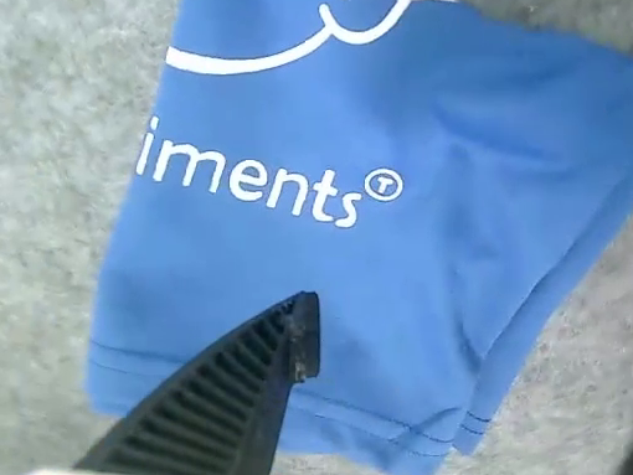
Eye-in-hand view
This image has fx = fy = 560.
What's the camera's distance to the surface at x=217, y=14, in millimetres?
Approx. 181 millimetres.
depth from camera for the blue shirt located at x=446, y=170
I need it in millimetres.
Approx. 176 millimetres.
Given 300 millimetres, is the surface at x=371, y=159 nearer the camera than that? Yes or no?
Yes.
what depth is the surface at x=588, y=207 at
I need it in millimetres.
Approx. 183 millimetres.
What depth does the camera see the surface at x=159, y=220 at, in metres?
Approx. 0.209 metres.
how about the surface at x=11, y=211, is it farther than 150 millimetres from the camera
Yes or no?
Yes.
